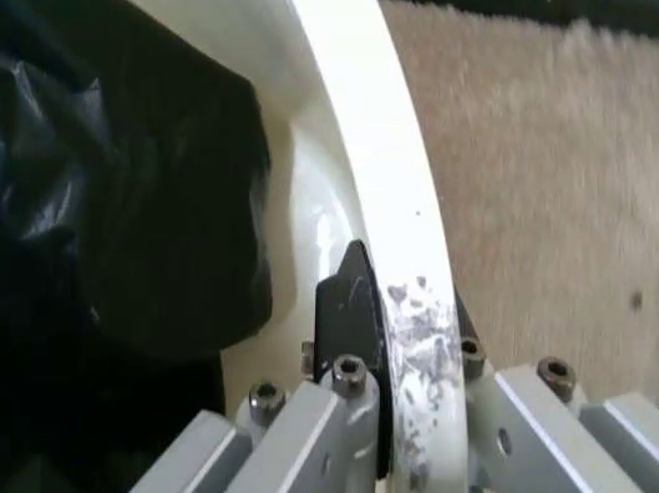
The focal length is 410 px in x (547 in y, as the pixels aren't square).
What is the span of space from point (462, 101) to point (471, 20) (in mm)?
69

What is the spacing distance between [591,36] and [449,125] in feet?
0.511

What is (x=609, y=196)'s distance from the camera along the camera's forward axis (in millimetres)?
403

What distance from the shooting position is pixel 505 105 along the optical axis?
1.408 feet

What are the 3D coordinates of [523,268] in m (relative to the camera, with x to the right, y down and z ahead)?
(0.194, 0.016, 0.409)

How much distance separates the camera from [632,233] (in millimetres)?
396

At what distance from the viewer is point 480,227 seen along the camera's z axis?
420 millimetres

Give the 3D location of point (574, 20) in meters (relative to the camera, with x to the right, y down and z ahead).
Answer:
(0.245, -0.169, 0.410)

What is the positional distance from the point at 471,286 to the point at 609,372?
5.50 inches

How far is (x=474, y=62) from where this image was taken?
439 millimetres

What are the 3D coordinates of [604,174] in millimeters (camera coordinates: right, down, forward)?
(273, -53, 406)

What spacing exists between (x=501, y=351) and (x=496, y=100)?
0.196 meters

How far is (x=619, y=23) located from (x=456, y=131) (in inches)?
6.61

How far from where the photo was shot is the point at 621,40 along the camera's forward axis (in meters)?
0.415

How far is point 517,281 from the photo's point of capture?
0.408 meters

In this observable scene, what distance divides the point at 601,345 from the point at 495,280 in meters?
0.107

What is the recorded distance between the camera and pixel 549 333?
15.65 inches

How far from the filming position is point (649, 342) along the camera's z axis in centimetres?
38.3
